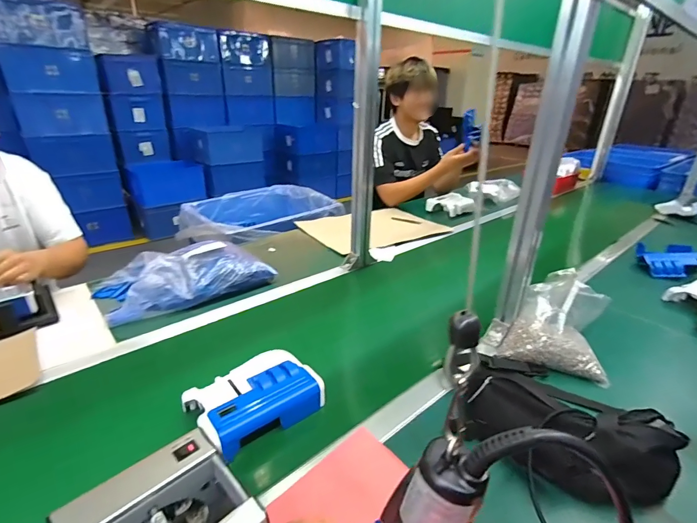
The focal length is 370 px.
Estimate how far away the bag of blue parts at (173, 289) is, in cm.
90.7
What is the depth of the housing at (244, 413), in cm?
56.9
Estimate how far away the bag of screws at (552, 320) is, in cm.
71.0
